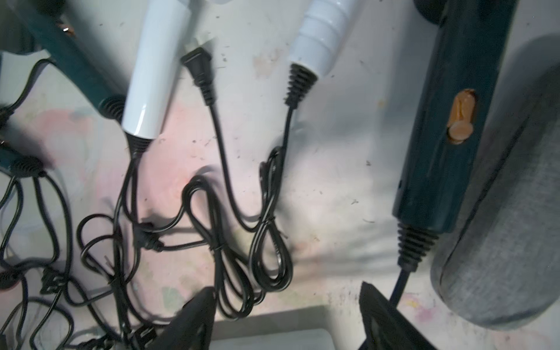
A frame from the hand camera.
Query: sideways offset the grey fuzzy roll @ <499, 257> vs gripper
A: 123 millimeters left
B: 123 millimeters right
Result: B
Query: Vertically, in the gripper's view, how far is the dark teal dryer handle @ <448, 121> from the jaws' center line?
A: 67 millimeters up
B: 67 millimeters down
Result: A
Query: How far ahead along the tool axis is the loose plug @ <199, 64> from the TCP?
A: 150 millimeters
B: 105 millimeters
Result: A
Query: How much further along its pointing direction must the tool tip go to reach the level of the grey fuzzy roll @ <499, 257>?
A: 73 millimeters
B: 47 millimeters
C: 20 millimeters
D: 31 millimeters
Result: C
